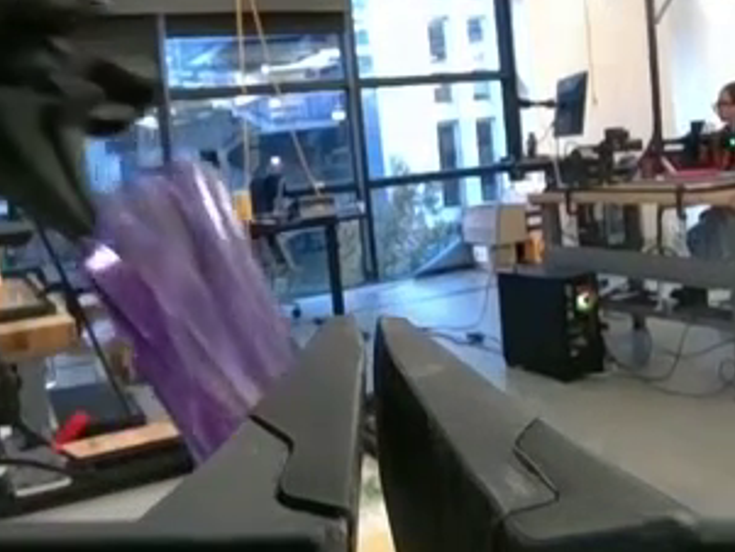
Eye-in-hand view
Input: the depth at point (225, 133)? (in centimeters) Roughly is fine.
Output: About 461 cm.
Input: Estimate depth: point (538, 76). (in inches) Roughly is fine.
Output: About 209 in.
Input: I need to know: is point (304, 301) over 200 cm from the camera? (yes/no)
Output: Yes.
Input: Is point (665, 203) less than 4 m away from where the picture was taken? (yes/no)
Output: Yes.
